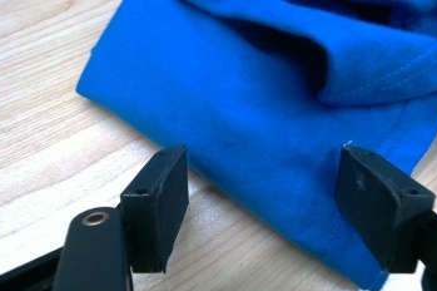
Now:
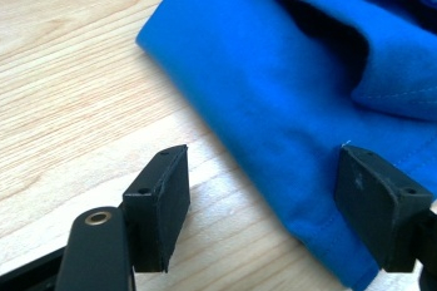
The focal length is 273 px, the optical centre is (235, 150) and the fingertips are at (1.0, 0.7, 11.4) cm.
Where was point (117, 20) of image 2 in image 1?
[45, 28]
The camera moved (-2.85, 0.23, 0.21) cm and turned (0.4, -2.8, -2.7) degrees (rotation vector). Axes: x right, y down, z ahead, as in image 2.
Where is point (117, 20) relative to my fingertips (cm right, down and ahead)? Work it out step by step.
Match in image 1: (45, 28)
Lens distortion: small
Corrected for the turn = (45, 28) rotated by (-0.4, 2.8, 2.7) degrees = (70, 26)
Disparity in x = 70 - 117 = -47 px
Pixels from centre = 70 - 235 = -165 px
Depth = (focal length × move right - pixels from centre × move ahead) / disparity = (273 × (-2.85) - (-165) × 0.21) / (-47) = (-778.05 - (-34.65)) / (-47) = -743.4 / (-47) = 15.8 cm
Right of the camera ≈ -7.0 cm
Down from the camera ≈ -7.6 cm
From the fingertips = (right, down, depth) - fingertips = (-7.0, -7.6, 15.8) - (1.0, 0.7, 11.4) = (-8.0, -8.3, 4.4) cm
Between the fingers? no
